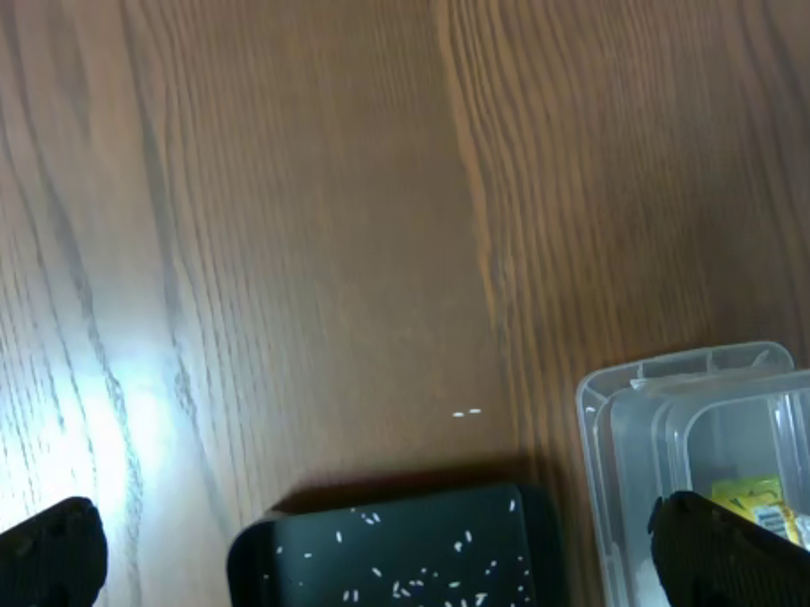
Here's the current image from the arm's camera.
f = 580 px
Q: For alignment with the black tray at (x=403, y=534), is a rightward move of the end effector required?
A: yes
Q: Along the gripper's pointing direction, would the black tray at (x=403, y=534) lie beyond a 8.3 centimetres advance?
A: yes
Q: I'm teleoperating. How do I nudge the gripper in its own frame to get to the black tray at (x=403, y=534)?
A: 1.9 centimetres right, then 20.7 centimetres down, then 19.5 centimetres forward
